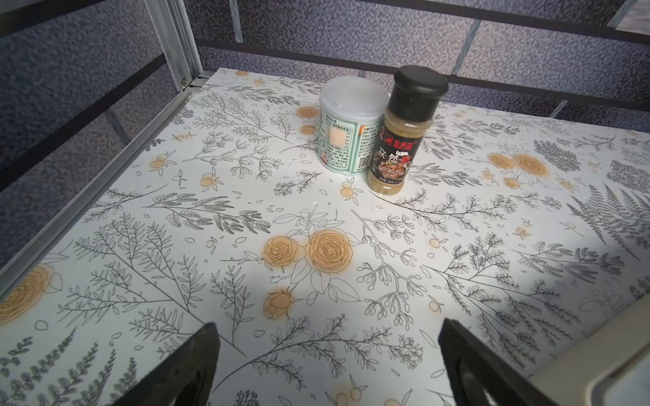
[request] Where is the small dark-lidded jar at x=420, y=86 left-right relative to the gripper fingers, and how far, in centimetres? Return JSON. Use signs: + is right.
[reply] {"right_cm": 6.5}
[request] What distance along the pointing axis separates the jaws from the small dark-lidded jar, in centimetres? Return JSON.
[reply] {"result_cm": 11.5}
